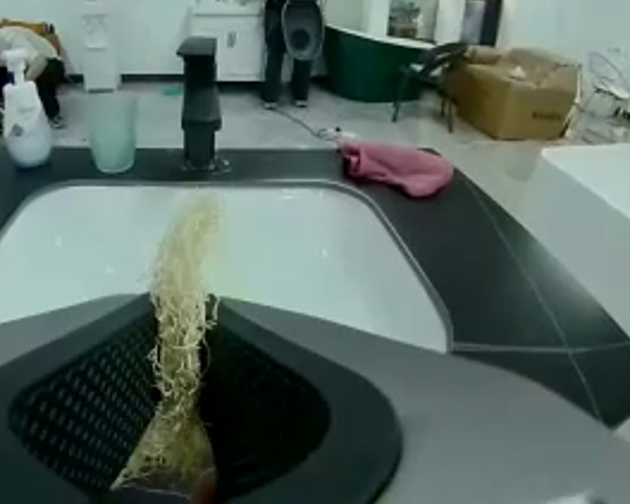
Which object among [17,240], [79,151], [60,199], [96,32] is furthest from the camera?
[96,32]

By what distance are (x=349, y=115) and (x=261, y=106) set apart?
2.392 feet

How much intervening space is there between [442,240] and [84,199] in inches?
17.44

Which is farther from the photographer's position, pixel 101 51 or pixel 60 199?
pixel 101 51

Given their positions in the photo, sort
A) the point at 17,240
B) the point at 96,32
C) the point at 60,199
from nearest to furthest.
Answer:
1. the point at 17,240
2. the point at 60,199
3. the point at 96,32

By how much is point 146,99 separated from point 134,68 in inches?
22.64

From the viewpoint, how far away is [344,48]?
290.1 centimetres

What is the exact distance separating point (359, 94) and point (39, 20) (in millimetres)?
3192

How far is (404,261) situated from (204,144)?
0.930 ft

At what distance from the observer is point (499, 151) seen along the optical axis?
266.0 cm

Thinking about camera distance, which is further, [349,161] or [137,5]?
[137,5]

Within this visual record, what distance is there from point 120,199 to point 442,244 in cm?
39.4

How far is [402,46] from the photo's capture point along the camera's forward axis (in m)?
2.844

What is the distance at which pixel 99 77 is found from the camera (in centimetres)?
257.2

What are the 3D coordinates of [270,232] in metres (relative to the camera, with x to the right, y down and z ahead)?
(-0.050, -0.021, 0.428)

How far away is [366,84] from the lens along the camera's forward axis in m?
3.049

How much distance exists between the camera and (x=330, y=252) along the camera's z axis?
417mm

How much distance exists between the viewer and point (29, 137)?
0.365 meters

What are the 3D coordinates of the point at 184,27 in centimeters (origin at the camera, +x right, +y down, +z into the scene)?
(-112.3, -205.6, 275.6)

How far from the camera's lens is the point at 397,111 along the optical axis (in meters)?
2.899

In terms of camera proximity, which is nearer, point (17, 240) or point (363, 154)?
point (17, 240)

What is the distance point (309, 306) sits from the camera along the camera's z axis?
13.72 inches

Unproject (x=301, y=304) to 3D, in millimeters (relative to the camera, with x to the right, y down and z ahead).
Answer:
(-11, 48, 350)
